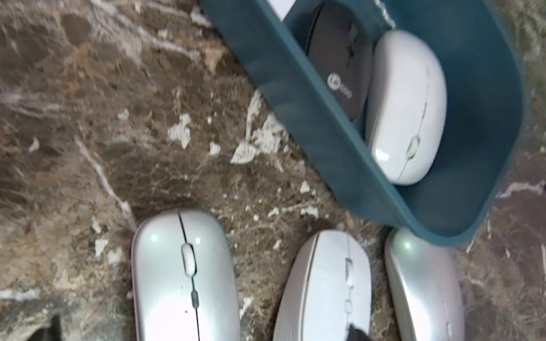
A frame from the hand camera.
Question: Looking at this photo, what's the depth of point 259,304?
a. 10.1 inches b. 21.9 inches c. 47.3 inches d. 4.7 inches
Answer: a

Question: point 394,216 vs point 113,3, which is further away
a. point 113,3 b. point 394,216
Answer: b

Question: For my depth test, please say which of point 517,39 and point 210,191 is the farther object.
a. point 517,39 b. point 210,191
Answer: a

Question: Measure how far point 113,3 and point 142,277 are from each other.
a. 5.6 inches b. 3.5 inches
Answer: a

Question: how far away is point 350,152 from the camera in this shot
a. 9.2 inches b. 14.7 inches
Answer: a

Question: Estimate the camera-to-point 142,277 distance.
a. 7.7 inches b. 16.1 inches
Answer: a

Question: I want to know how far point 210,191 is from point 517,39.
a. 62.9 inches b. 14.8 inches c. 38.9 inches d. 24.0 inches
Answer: b

